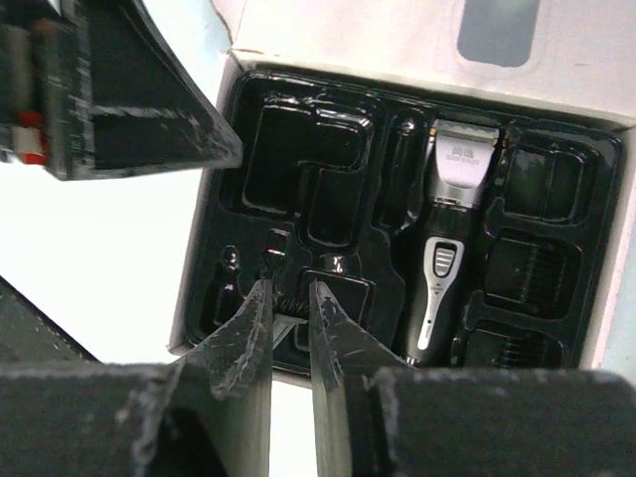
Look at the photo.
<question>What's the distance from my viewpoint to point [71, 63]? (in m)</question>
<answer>0.132 m from the camera.</answer>
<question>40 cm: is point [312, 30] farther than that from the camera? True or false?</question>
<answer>false</answer>
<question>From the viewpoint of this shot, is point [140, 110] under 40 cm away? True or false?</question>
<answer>true</answer>
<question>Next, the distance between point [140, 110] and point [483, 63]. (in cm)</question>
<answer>I'd say 21.6 cm.</answer>
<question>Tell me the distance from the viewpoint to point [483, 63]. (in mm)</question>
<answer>The camera is 275 mm from point [483, 63].</answer>
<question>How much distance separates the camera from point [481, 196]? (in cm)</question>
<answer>It's about 28.8 cm away.</answer>
